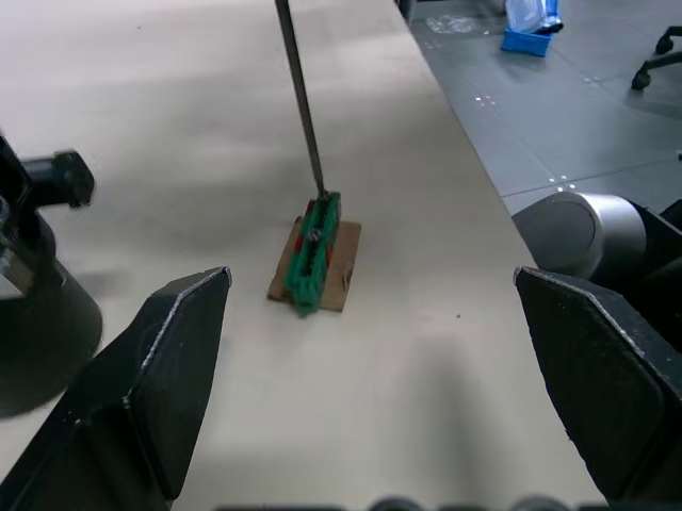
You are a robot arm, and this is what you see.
The direct distance between the surface at (473,350) and the surface at (371,55) works out to 19.3 centimetres.
The surface at (371,55) appears at a camera distance of 25.2 centimetres.
Between the surface at (473,350) and the surface at (189,144), the one that lies farther from the camera is the surface at (189,144).
The estimated distance from the surface at (405,216) to the surface at (439,366) is 6.4 centimetres.
The surface at (439,366) sits 13.0 centimetres from the camera.
From the lens, the surface at (483,240) is about 16.1 centimetres away.
Between the surface at (189,144) and the surface at (483,240), the distance is 14.3 centimetres.
